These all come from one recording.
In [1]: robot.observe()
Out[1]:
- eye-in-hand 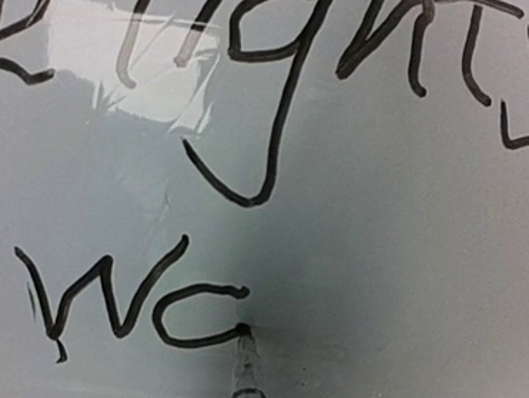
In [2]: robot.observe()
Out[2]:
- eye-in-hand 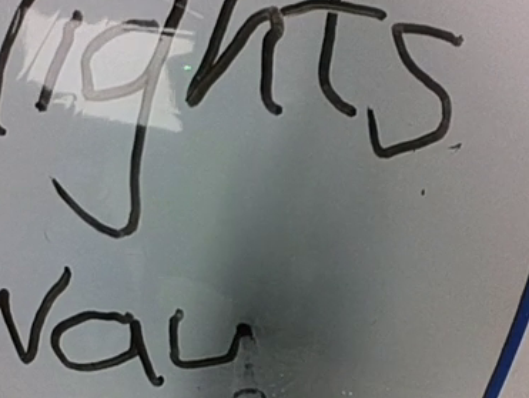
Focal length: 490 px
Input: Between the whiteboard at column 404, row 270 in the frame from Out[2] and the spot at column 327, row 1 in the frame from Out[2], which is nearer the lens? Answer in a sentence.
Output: The spot at column 327, row 1 in the frame from Out[2] is closer to the camera.
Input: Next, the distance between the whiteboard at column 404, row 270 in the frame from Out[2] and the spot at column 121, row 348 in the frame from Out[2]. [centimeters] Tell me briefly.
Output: approx 8.6 cm
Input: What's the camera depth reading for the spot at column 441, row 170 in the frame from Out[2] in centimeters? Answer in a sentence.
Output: That's 12.9 cm.
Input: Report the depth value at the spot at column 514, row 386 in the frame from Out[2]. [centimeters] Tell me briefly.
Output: About 23.6 cm.
